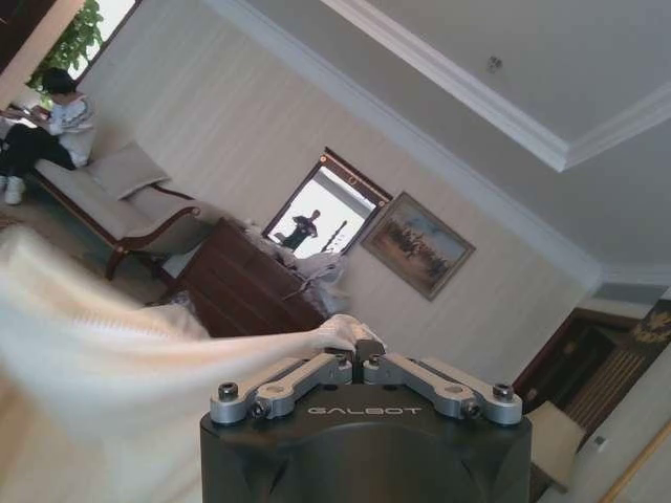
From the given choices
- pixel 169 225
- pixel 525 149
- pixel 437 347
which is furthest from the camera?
pixel 437 347

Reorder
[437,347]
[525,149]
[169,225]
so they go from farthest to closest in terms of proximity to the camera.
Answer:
[437,347]
[169,225]
[525,149]

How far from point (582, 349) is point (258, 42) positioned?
12.637 ft

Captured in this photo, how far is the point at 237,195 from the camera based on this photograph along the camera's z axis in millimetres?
3736

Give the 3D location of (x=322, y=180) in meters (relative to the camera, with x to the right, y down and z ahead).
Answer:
(-0.074, -0.653, 3.613)

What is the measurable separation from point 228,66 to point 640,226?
3.506 m

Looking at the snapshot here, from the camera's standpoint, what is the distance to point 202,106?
3.806m

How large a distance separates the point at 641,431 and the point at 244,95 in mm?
3738

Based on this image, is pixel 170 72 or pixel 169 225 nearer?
pixel 169 225

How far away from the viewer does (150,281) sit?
354.1cm

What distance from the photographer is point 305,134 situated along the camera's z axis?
369.7cm

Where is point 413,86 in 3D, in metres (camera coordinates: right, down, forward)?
(0.584, -1.191, 2.885)

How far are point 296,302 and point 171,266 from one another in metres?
1.362

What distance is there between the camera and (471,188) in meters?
3.544

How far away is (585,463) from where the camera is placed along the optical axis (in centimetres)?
216.9

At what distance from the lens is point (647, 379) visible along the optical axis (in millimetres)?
2214

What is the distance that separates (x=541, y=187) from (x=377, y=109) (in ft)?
5.042

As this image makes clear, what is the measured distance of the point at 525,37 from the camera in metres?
1.943

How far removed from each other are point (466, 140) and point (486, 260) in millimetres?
1053

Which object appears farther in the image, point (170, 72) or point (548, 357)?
point (170, 72)

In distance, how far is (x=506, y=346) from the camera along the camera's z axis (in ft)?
11.391

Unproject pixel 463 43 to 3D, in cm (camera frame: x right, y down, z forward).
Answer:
(75.3, -119.9, 230.6)

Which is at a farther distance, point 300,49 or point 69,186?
point 300,49
